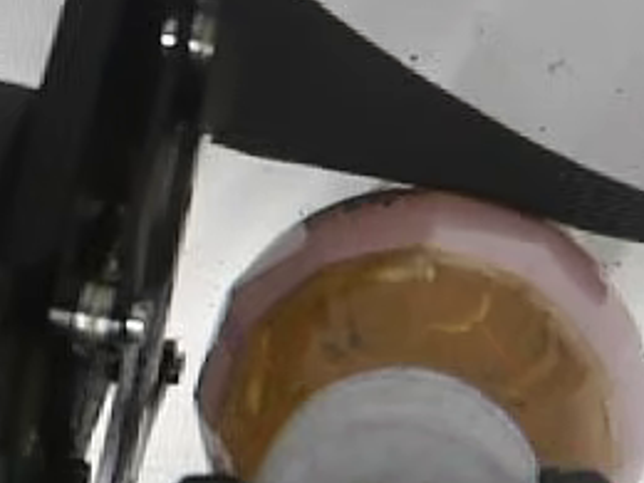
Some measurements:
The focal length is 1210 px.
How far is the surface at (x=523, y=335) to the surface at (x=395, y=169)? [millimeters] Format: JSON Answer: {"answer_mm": 29}
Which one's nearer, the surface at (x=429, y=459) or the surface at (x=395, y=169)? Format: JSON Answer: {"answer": "surface at (x=429, y=459)"}
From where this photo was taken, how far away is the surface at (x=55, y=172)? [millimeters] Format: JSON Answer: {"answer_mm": 150}
